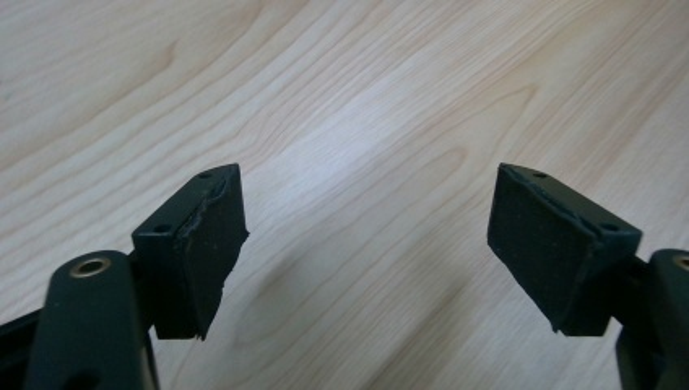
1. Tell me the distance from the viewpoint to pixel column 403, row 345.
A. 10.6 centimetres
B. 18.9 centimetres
A
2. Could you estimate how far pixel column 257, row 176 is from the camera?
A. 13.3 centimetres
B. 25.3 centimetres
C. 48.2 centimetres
A
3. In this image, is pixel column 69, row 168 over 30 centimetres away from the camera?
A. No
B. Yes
A
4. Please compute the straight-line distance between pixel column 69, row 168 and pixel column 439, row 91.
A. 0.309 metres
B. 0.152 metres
B
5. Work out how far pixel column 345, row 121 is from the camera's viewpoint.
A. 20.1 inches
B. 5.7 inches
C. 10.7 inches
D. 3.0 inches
B
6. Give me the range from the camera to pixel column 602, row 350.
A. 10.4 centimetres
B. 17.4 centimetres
A
